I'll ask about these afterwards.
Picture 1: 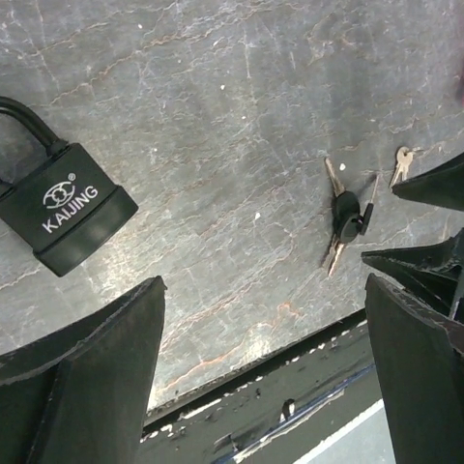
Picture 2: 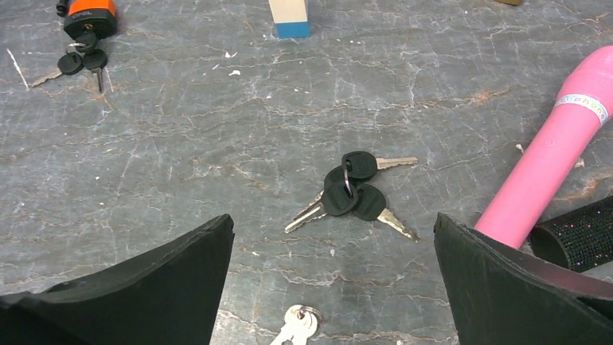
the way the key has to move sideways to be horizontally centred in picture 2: right.
